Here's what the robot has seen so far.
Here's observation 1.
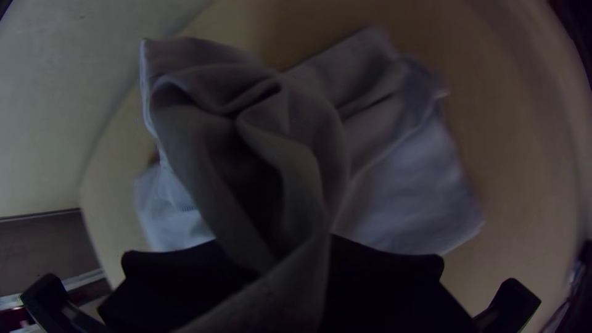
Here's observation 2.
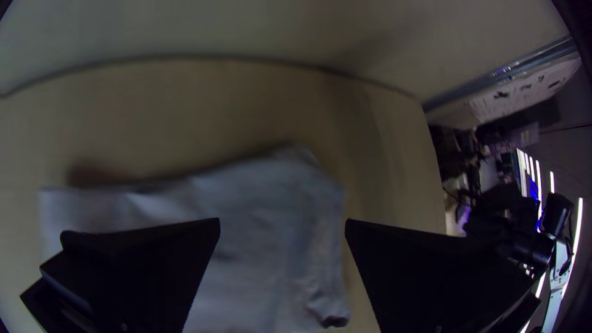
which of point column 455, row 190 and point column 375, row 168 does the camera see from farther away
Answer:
point column 455, row 190
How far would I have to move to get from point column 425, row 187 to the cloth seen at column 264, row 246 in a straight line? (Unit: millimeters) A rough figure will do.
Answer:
469
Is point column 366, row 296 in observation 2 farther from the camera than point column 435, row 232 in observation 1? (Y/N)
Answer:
Y
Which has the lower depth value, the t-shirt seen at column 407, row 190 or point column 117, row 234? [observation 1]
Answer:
t-shirt seen at column 407, row 190
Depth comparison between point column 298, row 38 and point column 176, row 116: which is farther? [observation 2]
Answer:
point column 298, row 38
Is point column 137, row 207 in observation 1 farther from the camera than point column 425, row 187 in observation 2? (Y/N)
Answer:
N
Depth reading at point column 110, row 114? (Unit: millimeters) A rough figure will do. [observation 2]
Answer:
181
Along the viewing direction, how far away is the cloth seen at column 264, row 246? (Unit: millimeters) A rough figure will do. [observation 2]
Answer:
232
